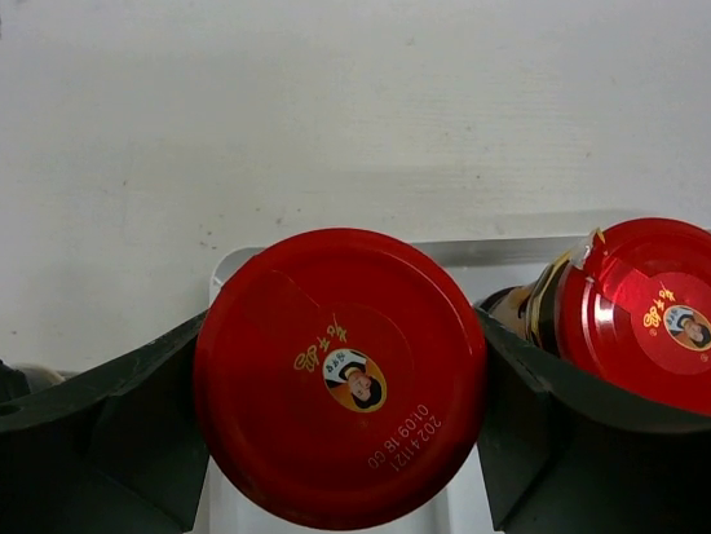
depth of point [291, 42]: 0.32 m
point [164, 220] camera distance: 0.29 m
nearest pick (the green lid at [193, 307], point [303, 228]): Can't see any green lid
